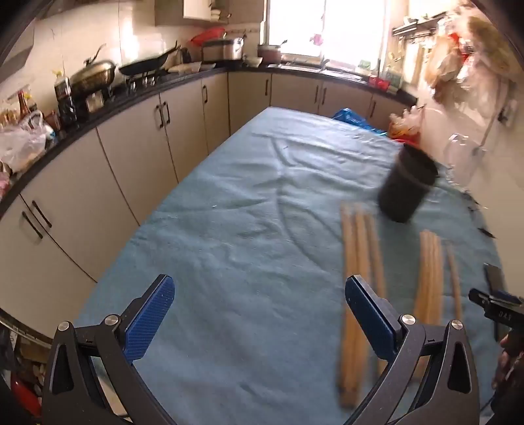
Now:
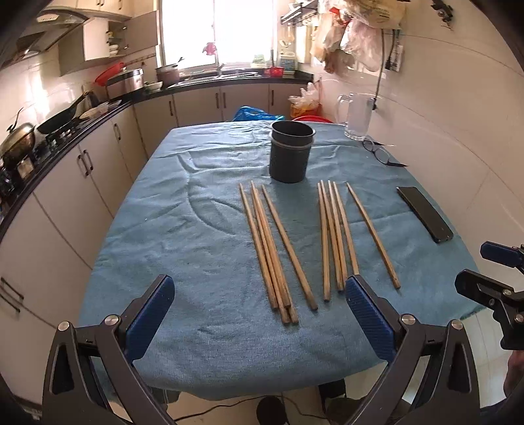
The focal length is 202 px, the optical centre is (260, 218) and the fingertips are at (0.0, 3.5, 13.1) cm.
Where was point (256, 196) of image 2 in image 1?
[358, 226]
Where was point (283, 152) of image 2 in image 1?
[404, 182]
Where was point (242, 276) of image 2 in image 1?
[317, 333]
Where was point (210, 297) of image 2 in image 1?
[268, 349]
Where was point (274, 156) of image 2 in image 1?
[393, 184]
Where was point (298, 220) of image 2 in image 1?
[397, 275]
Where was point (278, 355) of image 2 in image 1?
out of view
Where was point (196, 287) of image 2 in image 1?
[255, 328]
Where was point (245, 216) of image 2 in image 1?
[342, 250]
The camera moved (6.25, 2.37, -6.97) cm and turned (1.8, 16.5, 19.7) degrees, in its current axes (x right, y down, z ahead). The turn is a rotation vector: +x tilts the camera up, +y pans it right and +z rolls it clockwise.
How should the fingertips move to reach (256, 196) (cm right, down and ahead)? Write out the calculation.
In image 1: (358, 226)
Lens distortion: too large to triangulate
Estimated depth ≈ 33.2 cm
Right of the camera = (x - centre x) × depth / focal length = (256 - 260) × 33.2 / 202 = -0.7 cm
Down from the camera = (y - centre y) × depth / focal length = (196 - 218) × 33.2 / 202 = -3.6 cm
Offset = (right, down, depth) - fingertips = (-0.7, -3.6, 33.2) - (0.0, 3.5, 13.1) = (-0.7, -7.1, 20.1) cm
Between the fingers? no
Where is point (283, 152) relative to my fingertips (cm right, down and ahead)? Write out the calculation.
In image 1: (404, 182)
Lens distortion: too large to triangulate
Estimated depth ≈ 33.3 cm
Right of the camera ≈ 4.0 cm
Down from the camera ≈ -11.4 cm
Offset = (right, down, depth) - fingertips = (4.0, -11.4, 33.3) - (0.0, 3.5, 13.1) = (4.0, -14.9, 20.2) cm
Between the fingers? no
